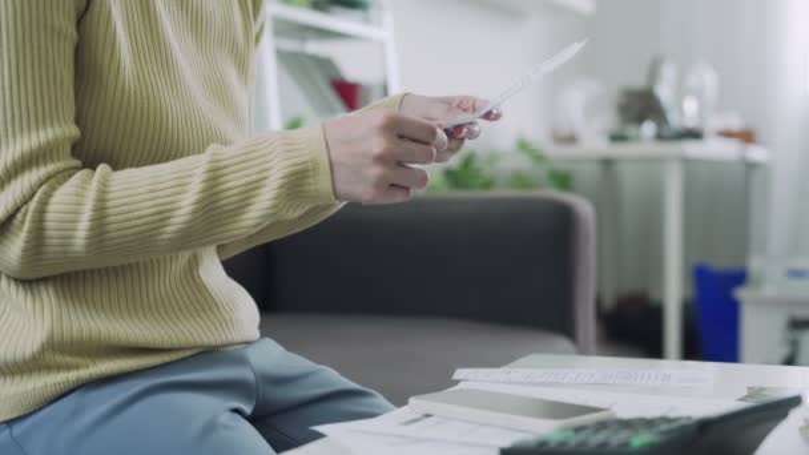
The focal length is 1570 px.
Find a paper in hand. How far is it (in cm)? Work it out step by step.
Pixel: (520, 84)
Endpoints: (445, 129), (586, 41)
Span in the image = sqrt((586 - 445)**2 + (129 - 41)**2) = 166 px
Real span ~ 17.5 cm
Distance = focal length * real span / span in the image = 1570 * 17.5 / 166 = 165.5 cm
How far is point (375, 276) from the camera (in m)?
2.793
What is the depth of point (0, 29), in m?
1.622
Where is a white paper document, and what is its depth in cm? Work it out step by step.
Pixel: (616, 401)
Endpoints: (459, 385), (741, 406)
Span in the image = sqrt((741 - 459)**2 + (406 - 385)**2) = 283 px
Real span ~ 27.5 cm
Distance = focal length * real span / span in the image = 1570 * 27.5 / 283 = 152.6 cm
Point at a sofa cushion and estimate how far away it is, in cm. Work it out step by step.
Pixel: (405, 347)
Endpoints: (261, 331), (572, 353)
Span in the image = sqrt((572 - 261)**2 + (353 - 331)**2) = 312 px
Real span ~ 47.7 cm
Distance = focal length * real span / span in the image = 1570 * 47.7 / 312 = 240.0 cm
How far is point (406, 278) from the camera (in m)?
2.779
